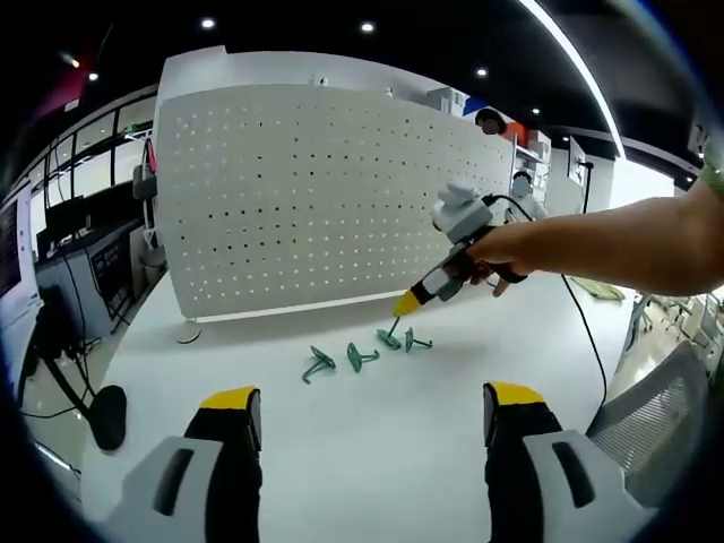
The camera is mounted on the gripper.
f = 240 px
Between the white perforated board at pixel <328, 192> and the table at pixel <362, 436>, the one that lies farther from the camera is the white perforated board.
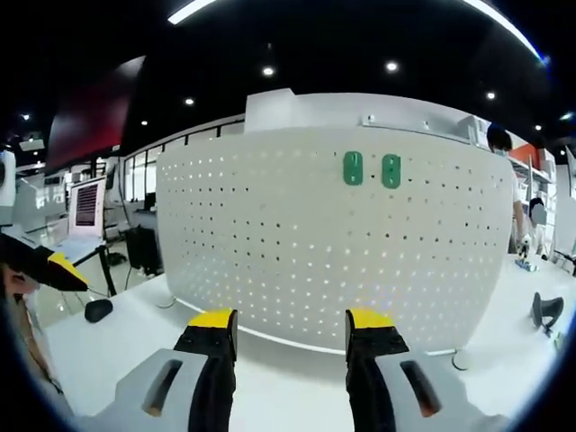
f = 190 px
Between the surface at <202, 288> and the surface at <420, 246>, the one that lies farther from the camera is the surface at <202, 288>.
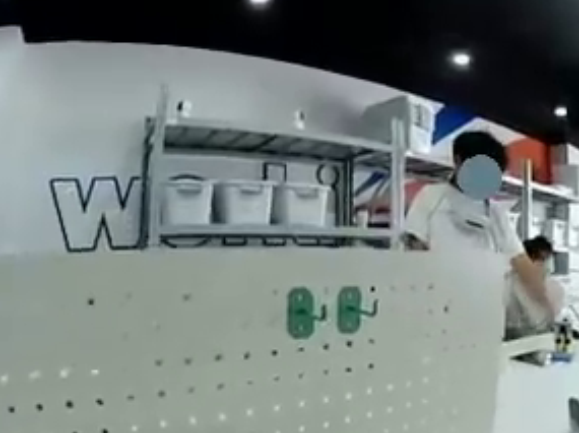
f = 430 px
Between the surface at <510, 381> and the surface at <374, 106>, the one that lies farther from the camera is the surface at <374, 106>.
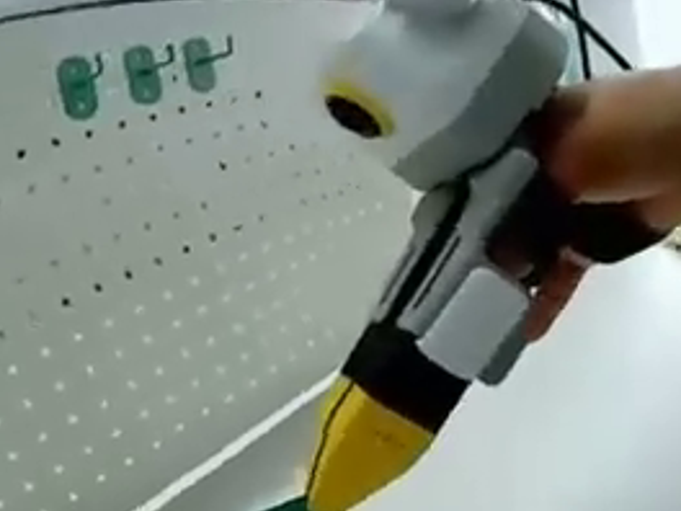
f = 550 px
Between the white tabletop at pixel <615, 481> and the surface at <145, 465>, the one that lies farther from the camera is the surface at <145, 465>.
